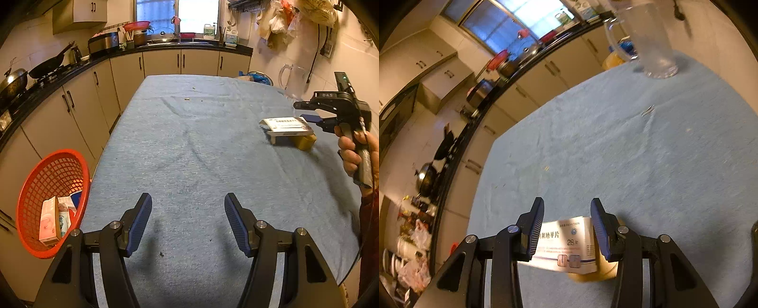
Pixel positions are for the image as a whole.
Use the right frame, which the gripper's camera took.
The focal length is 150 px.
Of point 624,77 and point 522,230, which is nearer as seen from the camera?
point 522,230

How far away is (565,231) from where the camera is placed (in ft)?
0.396

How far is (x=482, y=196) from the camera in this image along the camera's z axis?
0.367m

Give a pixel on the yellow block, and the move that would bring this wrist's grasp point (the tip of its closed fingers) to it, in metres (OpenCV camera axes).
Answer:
[604,270], offset (0.032, 0.055, -0.033)

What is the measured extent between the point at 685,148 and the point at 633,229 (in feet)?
0.372

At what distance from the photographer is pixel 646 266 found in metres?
0.094

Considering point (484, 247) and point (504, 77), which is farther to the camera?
point (504, 77)

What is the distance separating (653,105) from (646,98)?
0.071ft

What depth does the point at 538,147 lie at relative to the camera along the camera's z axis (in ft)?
1.014

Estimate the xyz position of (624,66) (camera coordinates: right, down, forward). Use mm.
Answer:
(150, -248, 287)

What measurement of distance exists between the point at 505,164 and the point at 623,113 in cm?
30.8

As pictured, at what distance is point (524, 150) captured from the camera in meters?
0.342

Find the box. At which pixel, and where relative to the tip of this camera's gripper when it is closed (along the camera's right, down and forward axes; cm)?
(566, 246), offset (-0.1, 3.6, -1.8)

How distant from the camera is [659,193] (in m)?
0.129

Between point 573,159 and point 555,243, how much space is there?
13.7cm

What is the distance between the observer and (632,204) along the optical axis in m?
0.142

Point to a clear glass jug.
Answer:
(649,40)

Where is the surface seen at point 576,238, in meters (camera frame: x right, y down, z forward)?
(0.008, 0.062, 0.108)

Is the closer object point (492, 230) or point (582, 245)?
point (582, 245)

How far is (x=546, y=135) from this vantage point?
314 millimetres
